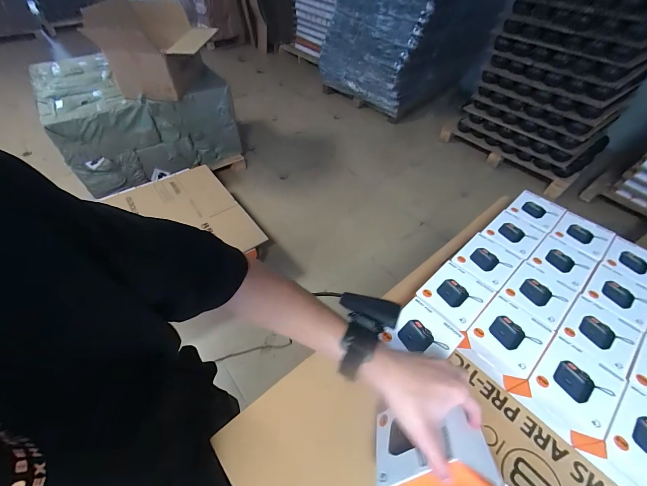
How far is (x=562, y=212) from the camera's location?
0.648m

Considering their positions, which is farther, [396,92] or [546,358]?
[396,92]

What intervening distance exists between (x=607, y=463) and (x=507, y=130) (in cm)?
212.3

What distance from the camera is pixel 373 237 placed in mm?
2069

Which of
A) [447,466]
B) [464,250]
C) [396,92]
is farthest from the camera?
[396,92]

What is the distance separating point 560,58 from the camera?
1584 mm

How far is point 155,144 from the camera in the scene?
1729 millimetres

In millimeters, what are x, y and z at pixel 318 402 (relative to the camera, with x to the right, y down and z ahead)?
(-8, 239, 435)

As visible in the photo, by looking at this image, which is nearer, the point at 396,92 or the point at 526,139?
the point at 526,139

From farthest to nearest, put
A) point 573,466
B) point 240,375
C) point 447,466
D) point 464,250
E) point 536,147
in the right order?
point 536,147 → point 240,375 → point 464,250 → point 573,466 → point 447,466

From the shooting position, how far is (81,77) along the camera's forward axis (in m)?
1.770

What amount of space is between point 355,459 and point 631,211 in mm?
2394

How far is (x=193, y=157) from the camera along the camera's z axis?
1.925m

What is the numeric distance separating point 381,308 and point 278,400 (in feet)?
0.769

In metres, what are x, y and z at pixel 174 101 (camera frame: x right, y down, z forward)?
(-0.890, -0.845, 1.725)

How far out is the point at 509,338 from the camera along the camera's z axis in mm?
459

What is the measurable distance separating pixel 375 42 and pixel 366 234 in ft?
4.854

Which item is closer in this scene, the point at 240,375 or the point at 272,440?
the point at 272,440

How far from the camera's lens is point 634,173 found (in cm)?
174.0

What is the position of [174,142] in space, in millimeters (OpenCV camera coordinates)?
(-951, -642, 1850)

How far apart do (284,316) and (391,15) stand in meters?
2.329

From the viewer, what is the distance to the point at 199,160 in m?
1.944

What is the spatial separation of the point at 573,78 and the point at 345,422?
2.100 meters
